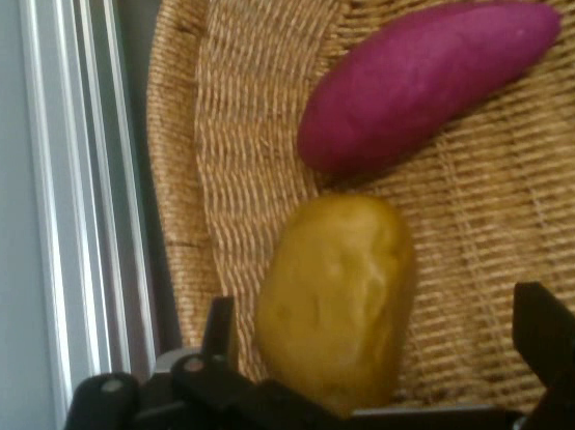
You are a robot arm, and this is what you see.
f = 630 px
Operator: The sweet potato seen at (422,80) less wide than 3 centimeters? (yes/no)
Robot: No
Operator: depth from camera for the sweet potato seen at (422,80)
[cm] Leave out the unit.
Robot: 24.1
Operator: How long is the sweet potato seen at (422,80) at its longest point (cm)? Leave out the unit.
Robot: 10.5
